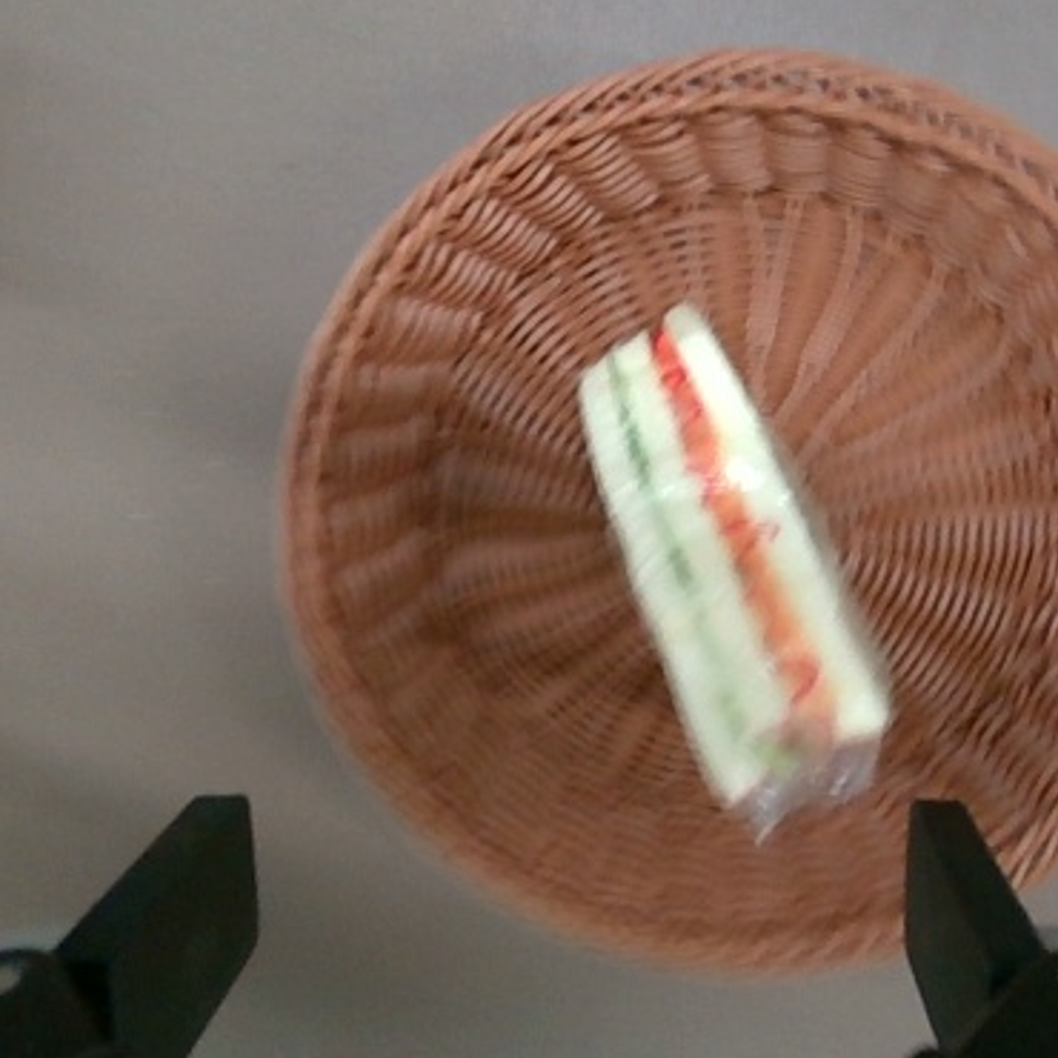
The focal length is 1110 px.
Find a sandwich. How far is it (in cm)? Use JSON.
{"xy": [736, 553], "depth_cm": 30.1}
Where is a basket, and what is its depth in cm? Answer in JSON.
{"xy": [1007, 247], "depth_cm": 34.3}
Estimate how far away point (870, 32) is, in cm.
36.8
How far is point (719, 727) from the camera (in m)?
0.283
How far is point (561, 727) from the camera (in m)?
0.401
